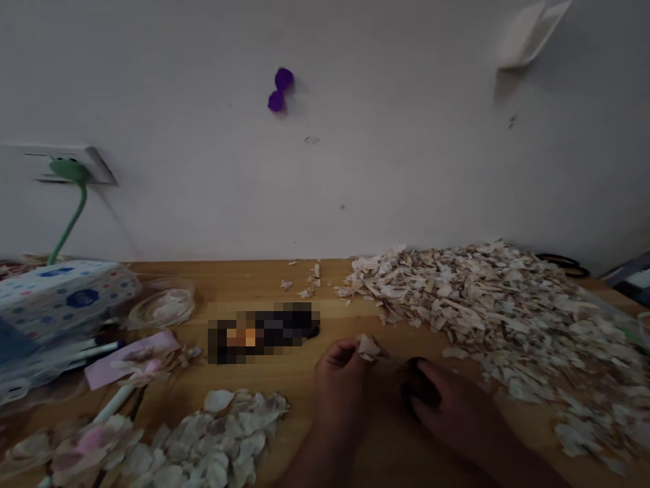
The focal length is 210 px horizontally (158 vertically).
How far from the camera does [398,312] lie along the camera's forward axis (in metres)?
0.408

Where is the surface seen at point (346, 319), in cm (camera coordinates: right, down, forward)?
(4.0, 18.6, 39.5)

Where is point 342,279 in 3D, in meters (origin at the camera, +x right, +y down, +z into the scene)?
(0.040, 0.108, 0.488)

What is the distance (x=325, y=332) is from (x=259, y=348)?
11.2 centimetres

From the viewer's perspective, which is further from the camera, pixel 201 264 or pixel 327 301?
pixel 201 264

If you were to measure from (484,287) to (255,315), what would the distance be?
1.443 feet

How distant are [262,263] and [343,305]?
9.42 inches

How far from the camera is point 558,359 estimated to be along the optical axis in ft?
1.131

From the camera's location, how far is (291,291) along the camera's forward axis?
44.9cm

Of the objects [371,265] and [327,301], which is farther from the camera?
[371,265]

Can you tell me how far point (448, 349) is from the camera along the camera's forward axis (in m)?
0.349

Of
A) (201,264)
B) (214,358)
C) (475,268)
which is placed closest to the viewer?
(214,358)

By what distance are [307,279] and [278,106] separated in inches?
15.69

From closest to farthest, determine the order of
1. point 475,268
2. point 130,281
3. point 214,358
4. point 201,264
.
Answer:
point 214,358, point 130,281, point 475,268, point 201,264

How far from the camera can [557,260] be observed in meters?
0.598

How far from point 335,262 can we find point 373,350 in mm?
294

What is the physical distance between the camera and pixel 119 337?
345 millimetres

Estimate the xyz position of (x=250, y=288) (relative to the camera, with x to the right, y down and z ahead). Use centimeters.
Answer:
(-15.4, 12.5, 44.9)

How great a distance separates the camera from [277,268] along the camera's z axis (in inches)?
19.98

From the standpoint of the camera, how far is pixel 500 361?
336mm

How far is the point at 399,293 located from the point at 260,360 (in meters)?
0.294

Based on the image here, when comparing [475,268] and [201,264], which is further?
[201,264]

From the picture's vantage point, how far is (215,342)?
326 millimetres
